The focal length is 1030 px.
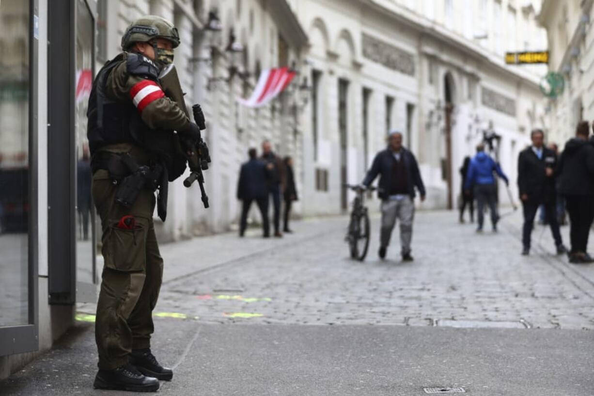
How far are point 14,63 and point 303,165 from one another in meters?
30.6

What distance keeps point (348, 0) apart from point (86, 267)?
33.4m

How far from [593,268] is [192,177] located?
794 cm

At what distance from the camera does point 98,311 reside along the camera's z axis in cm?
504

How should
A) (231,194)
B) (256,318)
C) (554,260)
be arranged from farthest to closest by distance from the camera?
1. (231,194)
2. (554,260)
3. (256,318)

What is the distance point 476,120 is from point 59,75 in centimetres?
4770

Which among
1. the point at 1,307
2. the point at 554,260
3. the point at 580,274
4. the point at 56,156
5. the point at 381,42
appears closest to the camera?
the point at 1,307

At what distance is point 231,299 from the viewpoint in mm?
9531

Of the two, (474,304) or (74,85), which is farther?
(474,304)

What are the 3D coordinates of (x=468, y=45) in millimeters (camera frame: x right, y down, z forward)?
(8592, -7634, 51312)

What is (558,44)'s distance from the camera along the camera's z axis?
3102cm

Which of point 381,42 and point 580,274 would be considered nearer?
point 580,274

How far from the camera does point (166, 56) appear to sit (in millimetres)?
5223

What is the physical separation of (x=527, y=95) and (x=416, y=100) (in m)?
18.4

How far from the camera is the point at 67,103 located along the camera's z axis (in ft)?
20.5

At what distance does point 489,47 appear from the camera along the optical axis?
56.0m

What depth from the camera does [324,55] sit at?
123 ft

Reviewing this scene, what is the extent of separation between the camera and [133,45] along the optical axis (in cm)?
515

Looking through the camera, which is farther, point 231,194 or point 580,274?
point 231,194

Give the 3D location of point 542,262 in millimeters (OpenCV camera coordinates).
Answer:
(3188, 837, 13328)

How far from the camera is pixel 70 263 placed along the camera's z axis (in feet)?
20.4

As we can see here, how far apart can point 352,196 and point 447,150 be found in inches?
488

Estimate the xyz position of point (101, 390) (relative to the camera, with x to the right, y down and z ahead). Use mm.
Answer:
(-971, 955, 5094)
